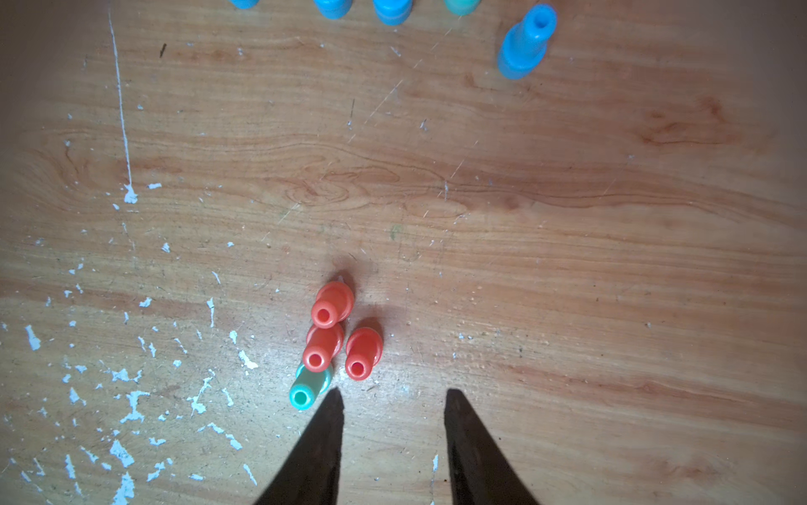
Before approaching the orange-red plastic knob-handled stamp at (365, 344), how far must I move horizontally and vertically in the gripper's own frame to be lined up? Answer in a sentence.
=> The sideways and vertical offset from the gripper's axis to the orange-red plastic knob-handled stamp at (365, 344) is 2.1 cm to the left and 5.4 cm down.
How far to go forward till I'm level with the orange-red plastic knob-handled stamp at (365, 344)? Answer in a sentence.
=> Along the gripper's pointing direction, the orange-red plastic knob-handled stamp at (365, 344) lies ahead of the fingertips by 8.1 cm.
